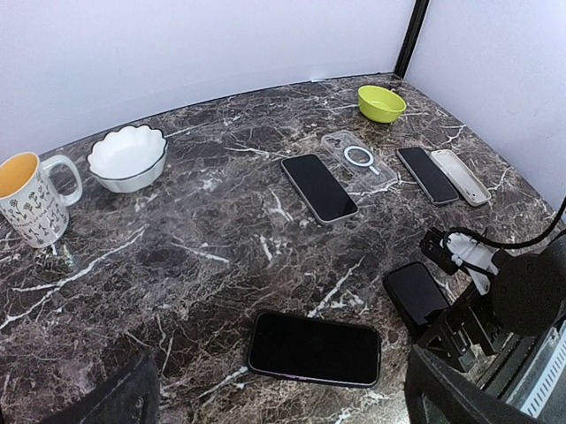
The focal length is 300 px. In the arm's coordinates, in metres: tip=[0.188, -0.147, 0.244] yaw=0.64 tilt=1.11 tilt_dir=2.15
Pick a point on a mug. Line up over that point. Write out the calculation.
Mug: pixel (32, 205)
Where the gripper would land: (255, 408)
Gap right in the picture ≈ -0.300 m
Gap up in the picture ≈ 0.186 m
Picture right, in the arm's axes = (cos(yaw), sin(yaw)) = (cos(0.64), sin(0.64)) = (0.802, 0.597)
Picture up, in the arm's axes = (-sin(yaw), cos(yaw)) = (-0.597, 0.802)
Move = gap right * picture right + gap up * picture up = -0.300 * (0.802, 0.597) + 0.186 * (-0.597, 0.802) = (-0.352, -0.030) m
Target = tip + move = (0.188, -0.147) + (-0.352, -0.030) = (-0.164, -0.177) m
Length of the move = sqrt((-0.352)^2 + (-0.030)^2) = 0.353 m
Lined up before the move (within 0.02 m)? 0.353 >= 0.02, so no
